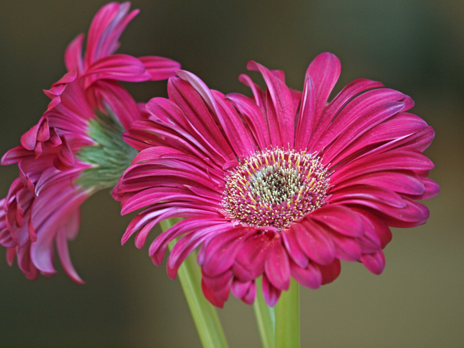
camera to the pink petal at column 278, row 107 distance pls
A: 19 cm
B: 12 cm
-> A
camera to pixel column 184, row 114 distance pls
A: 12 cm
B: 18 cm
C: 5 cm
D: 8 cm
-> B
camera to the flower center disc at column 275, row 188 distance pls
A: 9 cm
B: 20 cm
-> B
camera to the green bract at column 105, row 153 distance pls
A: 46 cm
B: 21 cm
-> B
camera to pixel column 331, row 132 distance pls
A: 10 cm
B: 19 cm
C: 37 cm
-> B
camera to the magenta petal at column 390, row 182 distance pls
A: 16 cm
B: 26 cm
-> A
